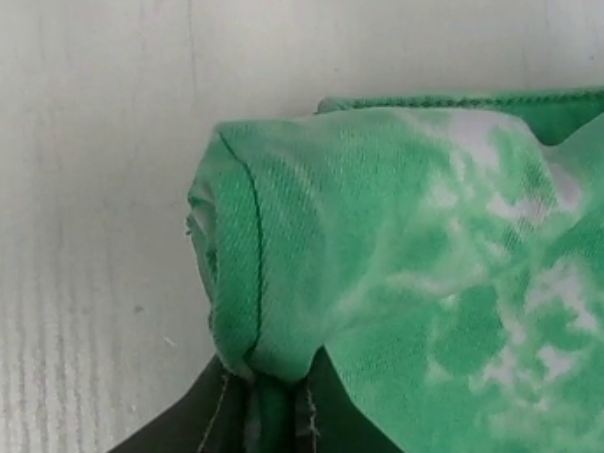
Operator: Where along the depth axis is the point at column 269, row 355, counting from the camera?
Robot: 11.1 cm
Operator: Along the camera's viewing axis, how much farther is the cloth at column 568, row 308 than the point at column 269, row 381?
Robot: 7.1 cm
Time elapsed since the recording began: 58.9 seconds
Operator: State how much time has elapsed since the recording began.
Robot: 58.9 seconds have elapsed since the recording began.
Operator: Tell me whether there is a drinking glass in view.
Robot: No, there isn't.
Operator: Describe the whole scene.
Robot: A piece of green fabric with pale, tie-dye-like patches lies on a light whitish surface. Dark gripper fingers at the bottom edge are at a folded, stitched part of the fabric. The surface has faint lines and a few small marks.
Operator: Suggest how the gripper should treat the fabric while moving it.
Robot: Pinch it firmly and lift slowly.
